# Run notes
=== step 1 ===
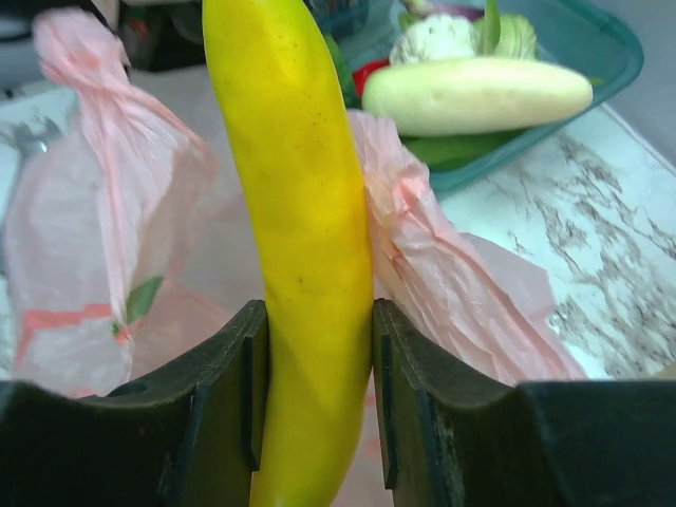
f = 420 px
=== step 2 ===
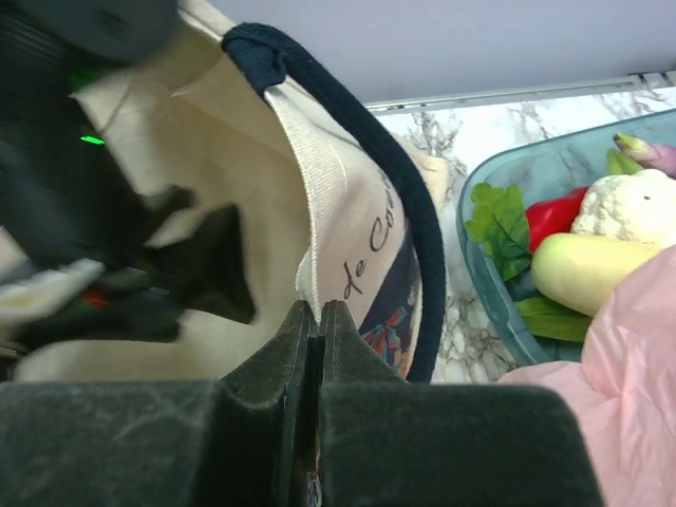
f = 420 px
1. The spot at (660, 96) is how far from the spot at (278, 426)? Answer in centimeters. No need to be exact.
distance from the spot at (278, 426) to the spot at (660, 96) is roughly 68 cm
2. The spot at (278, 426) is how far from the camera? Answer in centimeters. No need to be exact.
Looking through the camera, the spot at (278, 426) is about 5 cm away.
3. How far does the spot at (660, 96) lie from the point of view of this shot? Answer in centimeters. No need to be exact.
The camera sees the spot at (660, 96) at a depth of 53 cm.
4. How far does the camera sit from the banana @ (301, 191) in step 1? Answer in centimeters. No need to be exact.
The depth of the banana @ (301, 191) in step 1 is 11 cm.
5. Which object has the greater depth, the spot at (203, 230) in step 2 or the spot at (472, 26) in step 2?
Between the spot at (203, 230) in step 2 and the spot at (472, 26) in step 2, the object deeper in the scene is the spot at (472, 26) in step 2.
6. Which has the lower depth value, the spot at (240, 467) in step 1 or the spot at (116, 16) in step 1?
Of the spot at (240, 467) in step 1 and the spot at (116, 16) in step 1, the one in front from the camera's view is the spot at (240, 467) in step 1.
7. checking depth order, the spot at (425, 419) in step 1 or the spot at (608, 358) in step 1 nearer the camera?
Of the two, the spot at (425, 419) in step 1 and the spot at (608, 358) in step 1, the one nearest the camera is the spot at (425, 419) in step 1.
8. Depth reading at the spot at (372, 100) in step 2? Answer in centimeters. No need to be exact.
From where the picture was taken, the spot at (372, 100) in step 2 is about 62 cm away.
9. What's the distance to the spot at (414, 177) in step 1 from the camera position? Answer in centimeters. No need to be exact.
The spot at (414, 177) in step 1 sits 19 cm from the camera.
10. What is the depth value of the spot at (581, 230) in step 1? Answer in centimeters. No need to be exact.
The spot at (581, 230) in step 1 has a depth from the camera of 43 cm.
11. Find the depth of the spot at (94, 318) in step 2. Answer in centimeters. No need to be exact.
From where the picture was taken, the spot at (94, 318) in step 2 is about 16 cm away.
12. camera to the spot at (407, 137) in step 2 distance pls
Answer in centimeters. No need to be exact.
The depth of the spot at (407, 137) in step 2 is 54 cm.
